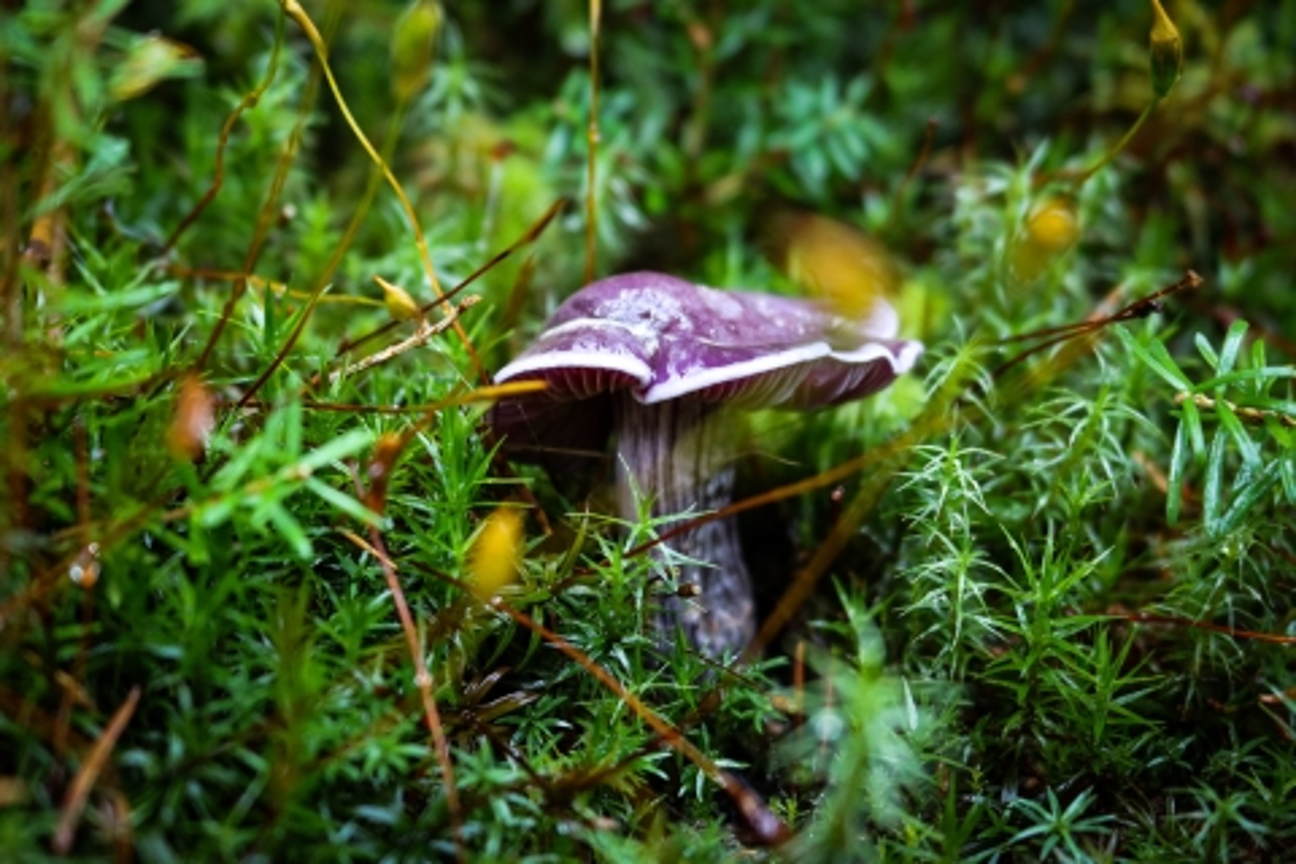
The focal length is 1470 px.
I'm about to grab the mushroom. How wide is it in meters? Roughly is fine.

Around 0.04 m.

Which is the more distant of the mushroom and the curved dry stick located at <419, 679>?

The mushroom.

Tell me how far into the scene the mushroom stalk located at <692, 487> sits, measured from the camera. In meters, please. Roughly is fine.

Around 0.17 m.

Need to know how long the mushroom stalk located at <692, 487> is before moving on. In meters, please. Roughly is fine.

Around 0.03 m.

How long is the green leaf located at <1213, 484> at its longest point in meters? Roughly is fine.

Around 0.01 m.

